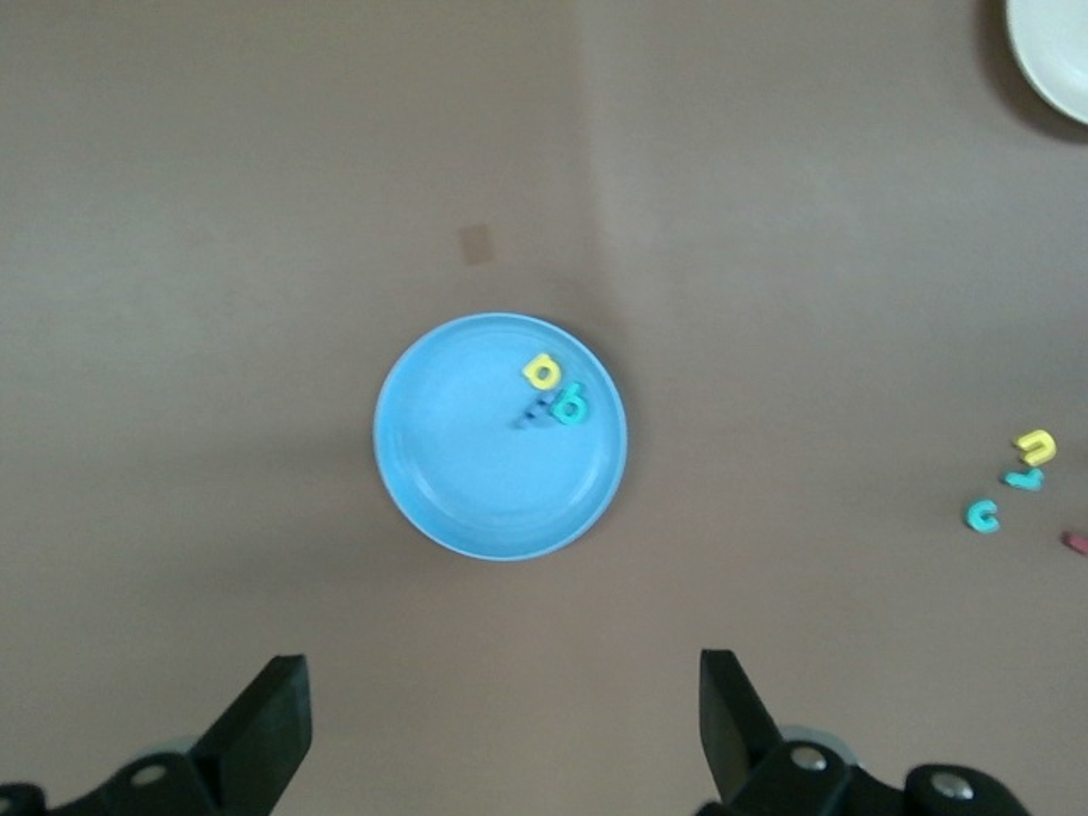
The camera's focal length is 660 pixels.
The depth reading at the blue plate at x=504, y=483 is 21.4 in.
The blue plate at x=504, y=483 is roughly 7.8 in across.
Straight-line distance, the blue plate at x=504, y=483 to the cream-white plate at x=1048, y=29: 20.7 in.
